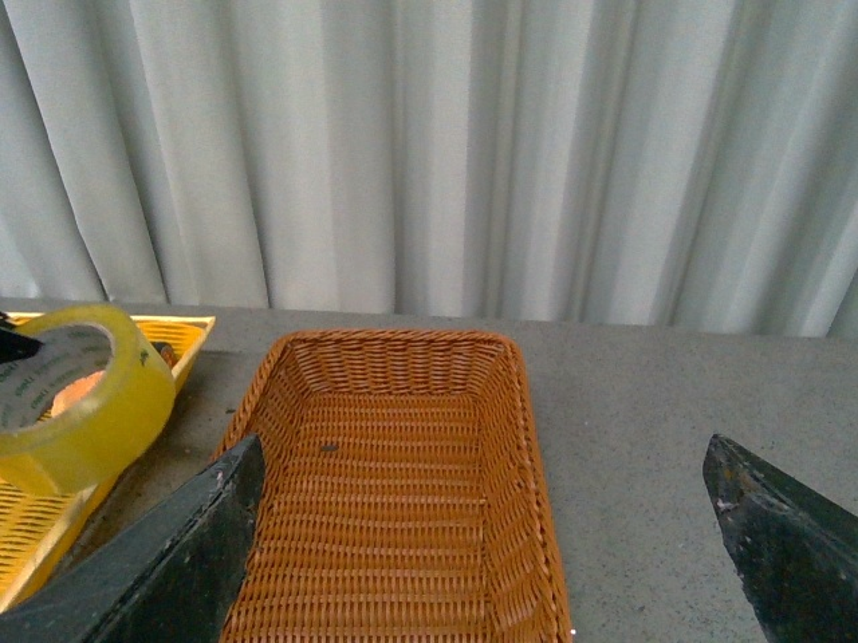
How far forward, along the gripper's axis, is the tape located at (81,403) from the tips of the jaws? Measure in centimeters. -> ~17.1cm
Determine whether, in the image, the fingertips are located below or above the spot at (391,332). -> below
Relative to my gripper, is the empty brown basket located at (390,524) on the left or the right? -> left
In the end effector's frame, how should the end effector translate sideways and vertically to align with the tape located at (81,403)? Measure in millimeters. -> left: 214mm, down: 125mm
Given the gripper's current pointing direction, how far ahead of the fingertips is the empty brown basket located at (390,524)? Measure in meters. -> ~0.196m
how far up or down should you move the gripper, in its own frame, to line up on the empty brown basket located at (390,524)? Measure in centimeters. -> down: 25.8cm
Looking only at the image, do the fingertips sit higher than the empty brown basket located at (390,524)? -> yes
